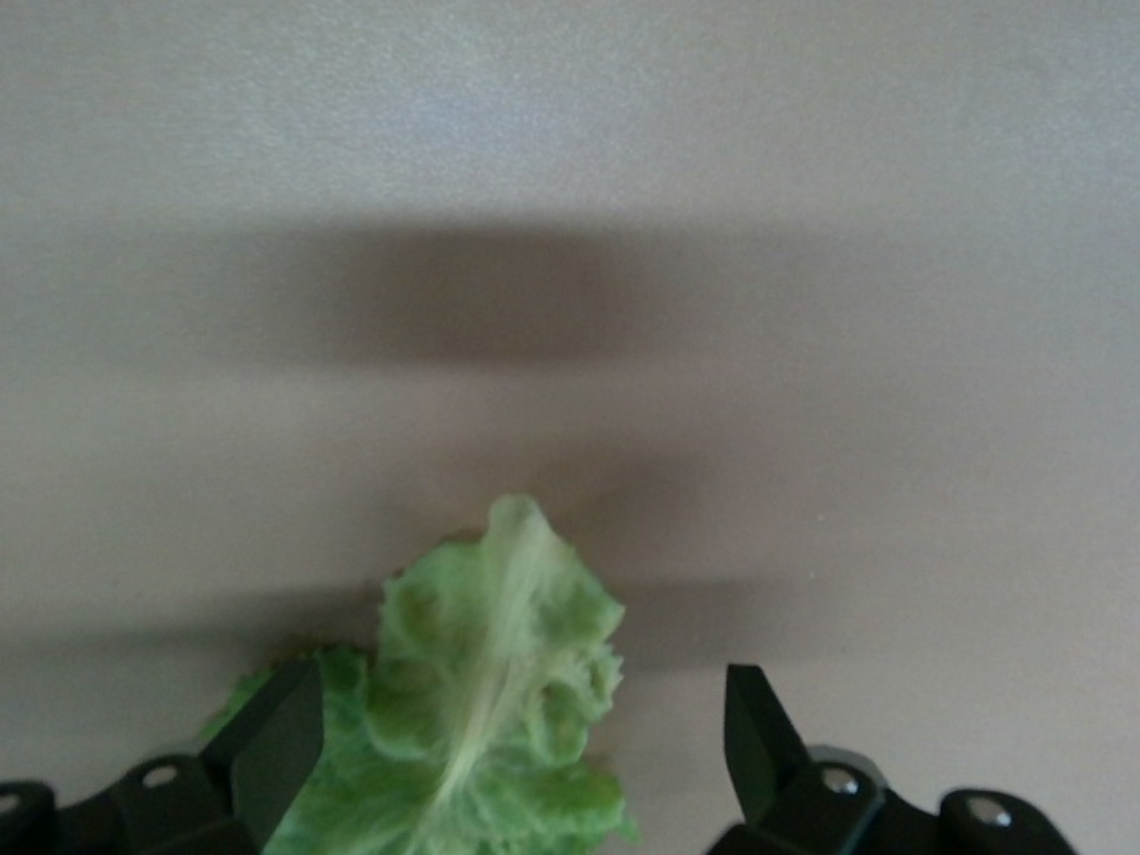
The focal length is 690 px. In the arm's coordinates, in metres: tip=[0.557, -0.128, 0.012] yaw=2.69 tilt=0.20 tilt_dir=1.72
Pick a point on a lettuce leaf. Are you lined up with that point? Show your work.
Lettuce leaf: pixel (481, 731)
Spot straight below the gripper: (528, 681)
Error right in the picture ≈ -0.012 m
Error up in the picture ≈ -0.010 m
Picture right, in the arm's axes = (cos(yaw), sin(yaw)) = (cos(2.69), sin(2.69)) = (-0.900, 0.436)
Picture up, in the arm's axes = (-sin(yaw), cos(yaw)) = (-0.436, -0.900)
Move = error right · picture right + error up · picture up = -0.012 · (-0.900, 0.436) + (-0.010) · (-0.436, -0.900) = (0.015, 0.004) m
Goal = tip + move = (0.557, -0.128) + (0.015, 0.004) = (0.572, -0.124) m
Distance to move = √(0.015² + 0.004²) = 0.016 m
Lined up (within 0.02 m)? 0.016 < 0.02, so yes
